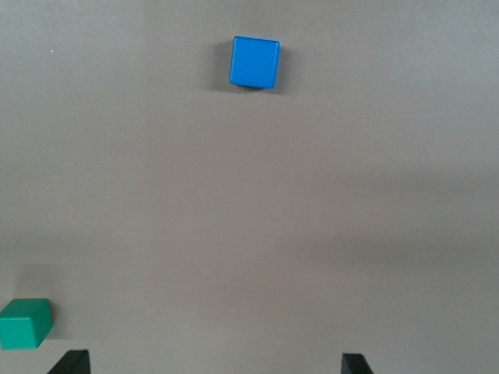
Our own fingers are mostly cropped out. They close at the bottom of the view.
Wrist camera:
- What is the remaining forward travel for the fingers to reach the blue block near 253,58? Roughly is fine.
- about 32 centimeters
- is the blue block near 253,58 on the gripper's right side
Reply YES or NO.
- YES
- in my own camera frame should I move up or down so I'm pointing straight at the blue block near 253,58
- up
